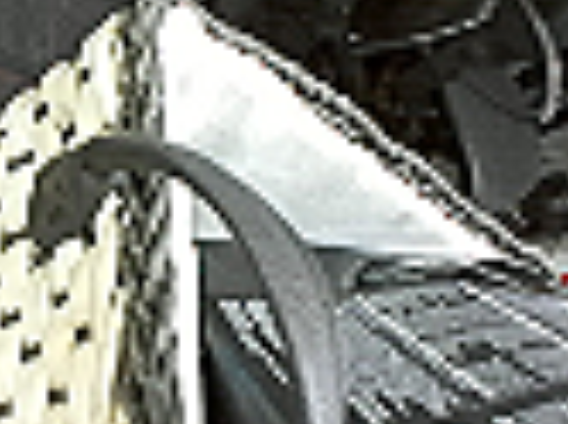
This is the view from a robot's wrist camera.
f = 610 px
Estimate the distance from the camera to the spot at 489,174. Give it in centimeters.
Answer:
roughly 135.6 centimeters
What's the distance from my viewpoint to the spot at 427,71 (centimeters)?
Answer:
roughly 124.1 centimeters
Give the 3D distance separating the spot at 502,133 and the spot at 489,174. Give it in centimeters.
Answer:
roughly 18.0 centimeters
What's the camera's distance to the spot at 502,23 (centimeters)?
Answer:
roughly 118.5 centimeters
